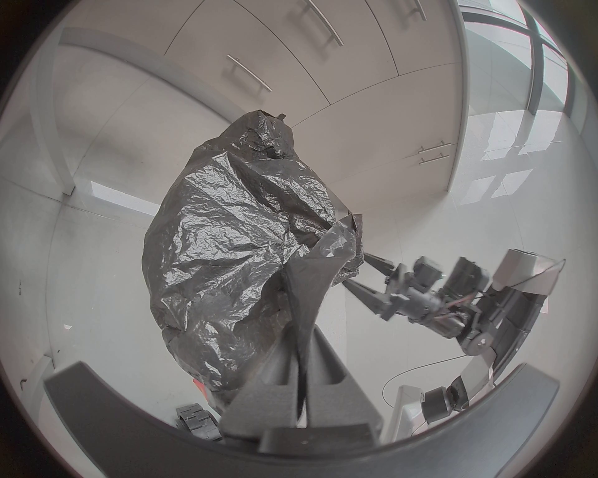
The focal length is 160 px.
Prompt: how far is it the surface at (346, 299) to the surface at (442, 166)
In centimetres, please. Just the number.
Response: 95.1

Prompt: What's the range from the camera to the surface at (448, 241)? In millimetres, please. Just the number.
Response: 711

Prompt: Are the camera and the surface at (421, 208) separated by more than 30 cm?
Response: Yes

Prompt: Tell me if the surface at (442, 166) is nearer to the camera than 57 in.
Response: Yes

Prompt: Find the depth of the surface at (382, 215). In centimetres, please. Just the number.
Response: 99.8

